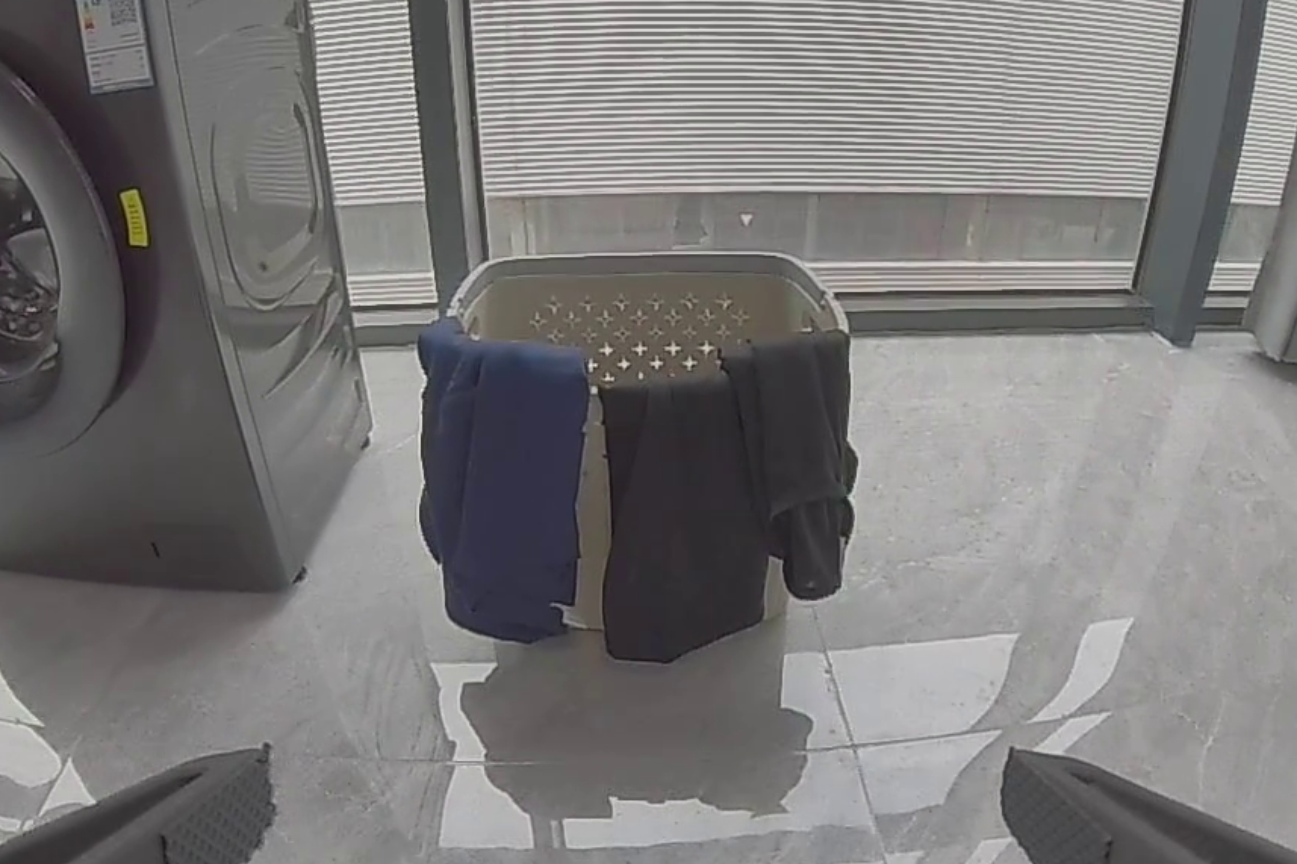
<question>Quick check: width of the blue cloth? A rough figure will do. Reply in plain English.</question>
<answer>Side to side, the width of the blue cloth is about 6 inches.</answer>
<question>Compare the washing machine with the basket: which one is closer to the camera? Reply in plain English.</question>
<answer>Comparing the washing machine and the basket, the smaller distance from the camera belongs to the washing machine.</answer>
